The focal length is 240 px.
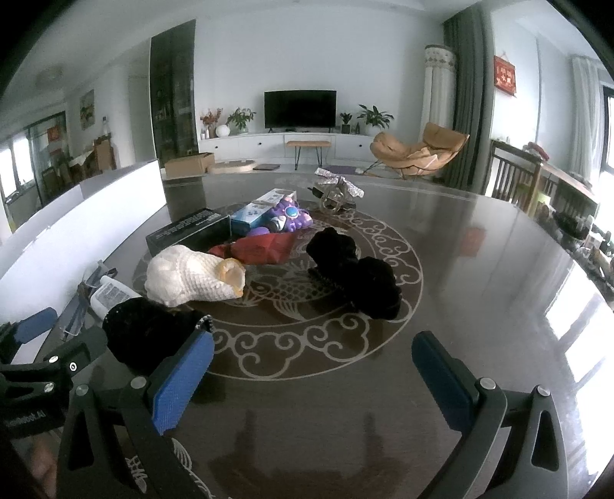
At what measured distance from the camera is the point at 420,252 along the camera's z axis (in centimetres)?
26.8

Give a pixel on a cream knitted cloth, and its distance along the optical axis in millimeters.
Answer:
[188,278], 182 millimeters

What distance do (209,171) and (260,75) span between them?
138.7 cm

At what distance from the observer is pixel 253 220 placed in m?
0.275

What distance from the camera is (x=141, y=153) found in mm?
2661

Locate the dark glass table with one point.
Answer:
(479,238)

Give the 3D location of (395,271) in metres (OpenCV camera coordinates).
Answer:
(0.089, 0.008, 0.237)

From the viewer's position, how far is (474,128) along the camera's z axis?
64.36 inches

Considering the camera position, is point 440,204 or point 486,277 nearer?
point 486,277

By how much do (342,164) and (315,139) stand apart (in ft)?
1.434

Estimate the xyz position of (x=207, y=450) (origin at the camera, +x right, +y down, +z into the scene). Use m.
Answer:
(-0.061, 0.110, 0.097)

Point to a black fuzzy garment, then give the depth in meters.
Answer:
[356, 275], 0.180 meters

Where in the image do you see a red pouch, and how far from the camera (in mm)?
[265, 247], 236 mm

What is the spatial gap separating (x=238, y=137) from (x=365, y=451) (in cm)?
311.2

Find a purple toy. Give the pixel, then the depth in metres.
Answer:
(290, 216), 0.287 metres

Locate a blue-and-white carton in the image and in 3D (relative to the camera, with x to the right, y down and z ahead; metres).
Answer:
(253, 214), at (-0.074, -0.062, 0.290)

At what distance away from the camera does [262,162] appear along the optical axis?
8.877 feet

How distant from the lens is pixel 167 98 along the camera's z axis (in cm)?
220.5

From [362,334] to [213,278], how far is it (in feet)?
0.435

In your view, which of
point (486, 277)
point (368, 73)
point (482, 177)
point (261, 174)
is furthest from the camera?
point (368, 73)

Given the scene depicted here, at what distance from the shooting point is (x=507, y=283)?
218mm

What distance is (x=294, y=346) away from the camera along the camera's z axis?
0.165 meters

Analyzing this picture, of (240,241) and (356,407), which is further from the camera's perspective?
(240,241)
